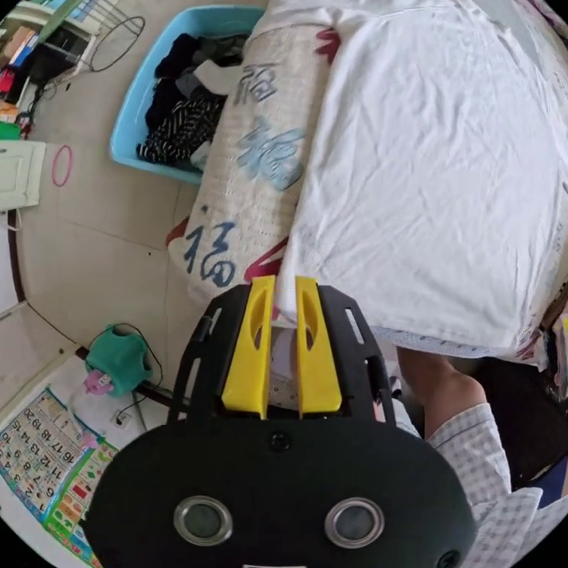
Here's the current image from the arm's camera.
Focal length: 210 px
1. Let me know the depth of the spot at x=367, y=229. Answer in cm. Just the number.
22.2
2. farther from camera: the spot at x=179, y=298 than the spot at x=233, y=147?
Yes
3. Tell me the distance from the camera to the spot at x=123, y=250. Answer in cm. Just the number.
81.6
